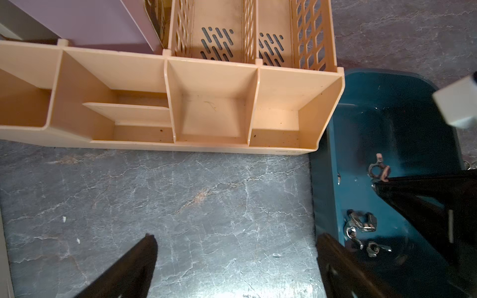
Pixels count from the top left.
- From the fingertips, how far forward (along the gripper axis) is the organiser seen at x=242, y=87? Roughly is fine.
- 125 millimetres
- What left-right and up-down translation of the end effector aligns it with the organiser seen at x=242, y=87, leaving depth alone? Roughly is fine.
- Right by 6 millimetres; up by 61 millimetres
